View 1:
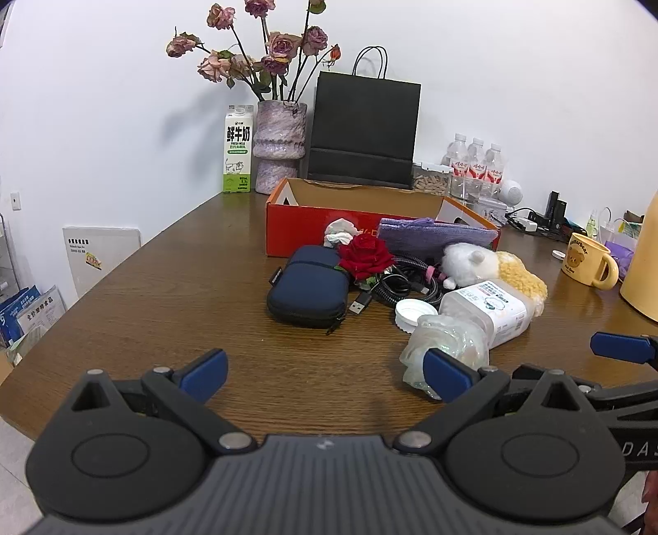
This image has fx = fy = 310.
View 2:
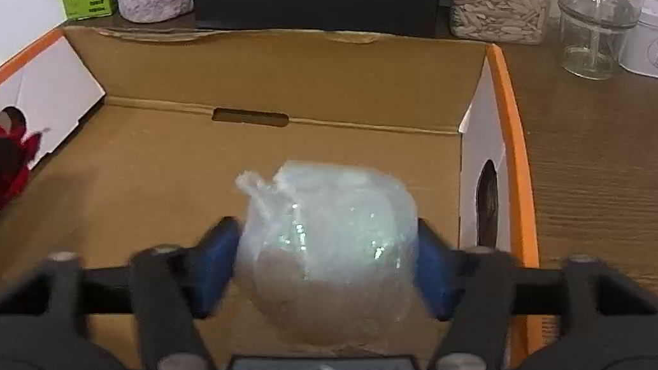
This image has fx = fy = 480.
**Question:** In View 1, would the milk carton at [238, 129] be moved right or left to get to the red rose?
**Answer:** right

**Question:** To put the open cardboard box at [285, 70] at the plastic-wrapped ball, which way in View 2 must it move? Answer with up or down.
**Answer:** down

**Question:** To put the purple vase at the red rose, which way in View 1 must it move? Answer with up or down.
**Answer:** down

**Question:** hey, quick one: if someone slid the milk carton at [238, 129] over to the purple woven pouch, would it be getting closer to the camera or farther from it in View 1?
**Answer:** closer

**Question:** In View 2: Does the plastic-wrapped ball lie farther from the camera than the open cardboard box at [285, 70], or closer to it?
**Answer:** closer

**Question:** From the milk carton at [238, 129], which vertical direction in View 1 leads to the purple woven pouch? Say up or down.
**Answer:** down

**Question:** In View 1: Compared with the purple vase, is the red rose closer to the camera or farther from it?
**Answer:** closer

